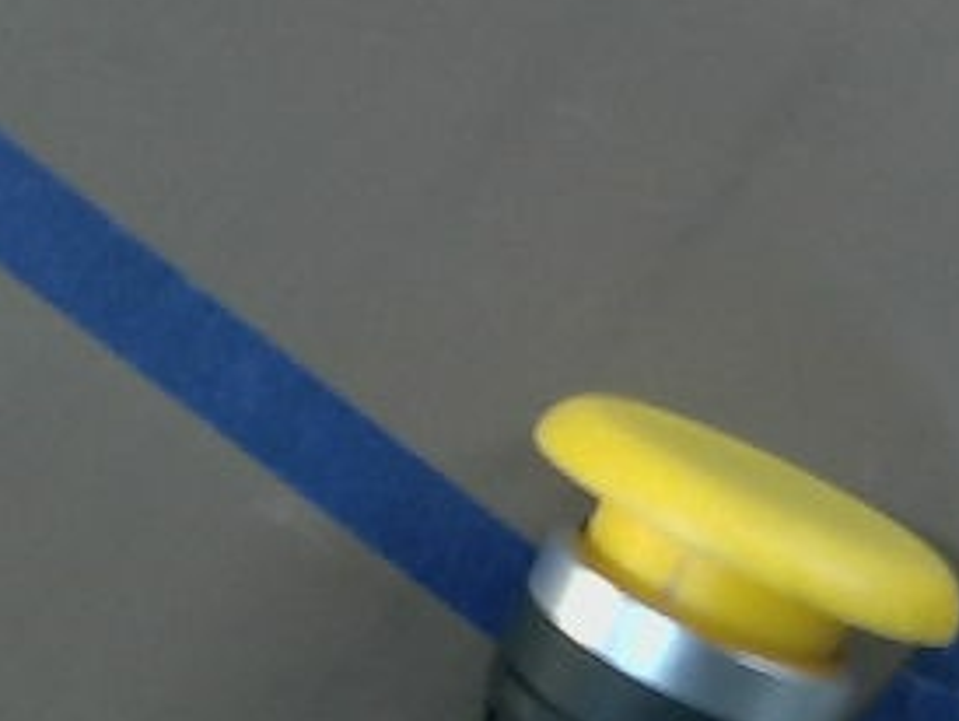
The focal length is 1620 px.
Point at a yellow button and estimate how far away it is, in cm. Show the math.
Location: (712, 530)
Edge pixels: (540, 446), (934, 643)
Size in pixels = sqrt((934 - 540)**2 + (643 - 446)**2) = 441 px
Physical size ~ 3.6 cm
Distance from the camera = focal length * physical size / size in pixels = 1620 * 3.6 / 441 = 13.2 cm
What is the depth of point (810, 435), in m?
0.163
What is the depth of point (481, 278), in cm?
15.8
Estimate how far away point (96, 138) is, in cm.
15.4
